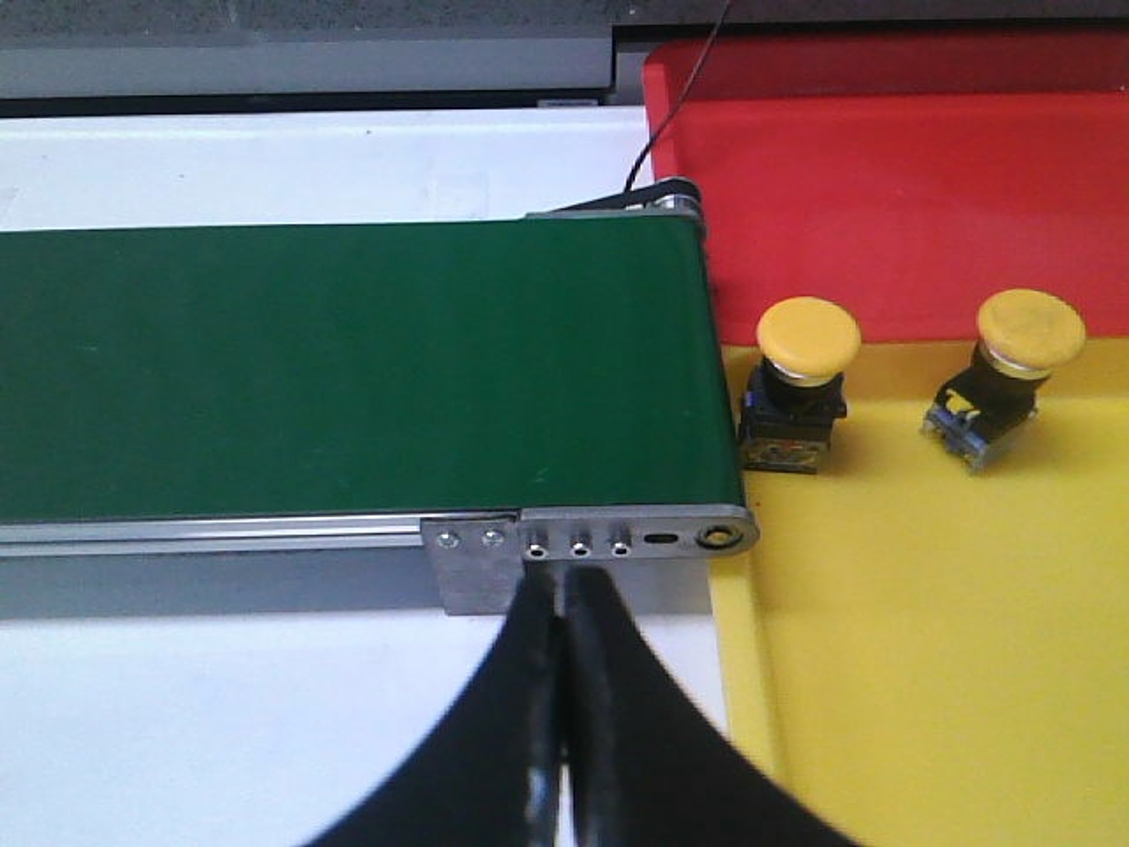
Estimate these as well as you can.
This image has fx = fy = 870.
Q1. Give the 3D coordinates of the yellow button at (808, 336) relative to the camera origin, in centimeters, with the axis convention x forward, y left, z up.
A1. (32.4, -9.3, 2.5)

